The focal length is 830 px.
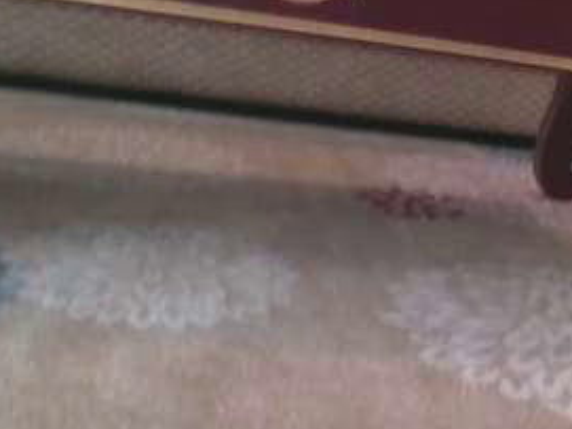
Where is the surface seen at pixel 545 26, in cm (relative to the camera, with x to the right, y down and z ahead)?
(25.4, -18.4, 79.3)

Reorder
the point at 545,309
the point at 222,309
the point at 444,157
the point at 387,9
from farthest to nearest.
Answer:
the point at 444,157 > the point at 545,309 > the point at 222,309 > the point at 387,9

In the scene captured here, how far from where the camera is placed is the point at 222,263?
1.052 meters

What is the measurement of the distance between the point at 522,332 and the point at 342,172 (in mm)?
714

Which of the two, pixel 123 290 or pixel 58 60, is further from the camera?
pixel 58 60

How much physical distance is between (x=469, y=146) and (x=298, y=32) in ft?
4.164

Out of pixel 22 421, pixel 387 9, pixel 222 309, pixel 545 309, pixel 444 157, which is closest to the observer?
pixel 22 421

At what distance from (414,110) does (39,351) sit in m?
1.343

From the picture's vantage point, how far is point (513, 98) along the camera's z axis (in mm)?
1954

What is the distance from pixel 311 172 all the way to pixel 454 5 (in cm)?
79.4

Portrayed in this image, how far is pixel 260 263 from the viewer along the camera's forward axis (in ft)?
3.495

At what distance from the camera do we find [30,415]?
0.687 metres

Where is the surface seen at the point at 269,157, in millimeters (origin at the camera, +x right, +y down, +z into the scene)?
(-28, -109, 1635)

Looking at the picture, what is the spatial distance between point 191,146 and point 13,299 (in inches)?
30.56

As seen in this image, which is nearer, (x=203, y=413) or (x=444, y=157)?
(x=203, y=413)

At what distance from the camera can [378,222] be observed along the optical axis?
1.299m

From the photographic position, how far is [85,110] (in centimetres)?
184.2

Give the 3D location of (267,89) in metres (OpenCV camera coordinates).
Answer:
(-0.038, -0.284, 1.942)

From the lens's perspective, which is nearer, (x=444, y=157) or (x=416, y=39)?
(x=416, y=39)

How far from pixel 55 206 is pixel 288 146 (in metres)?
0.633

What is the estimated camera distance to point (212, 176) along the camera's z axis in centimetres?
144.5

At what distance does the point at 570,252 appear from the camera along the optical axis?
1259 millimetres

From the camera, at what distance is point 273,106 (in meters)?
1.982
